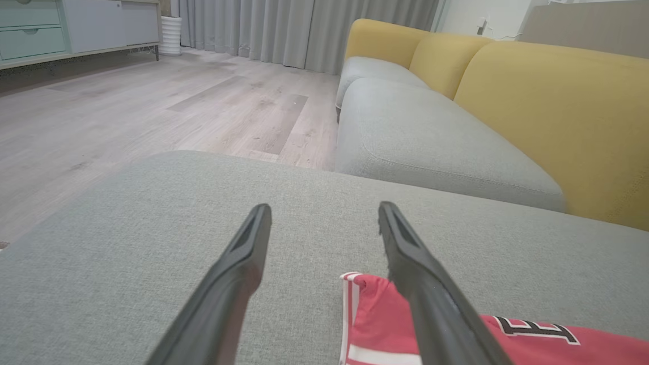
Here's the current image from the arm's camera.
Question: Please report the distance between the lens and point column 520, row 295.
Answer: 27.4 centimetres.

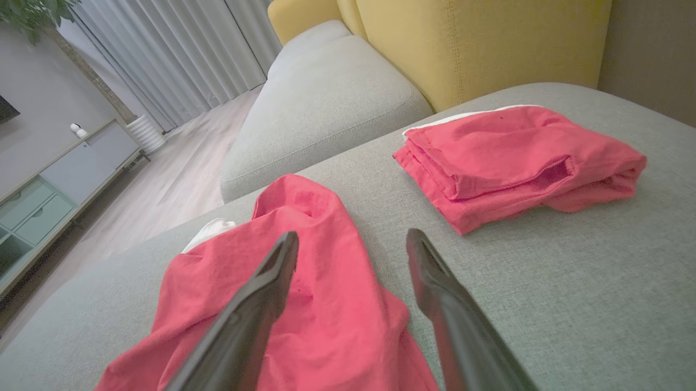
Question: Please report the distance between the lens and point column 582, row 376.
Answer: 14.3 centimetres.

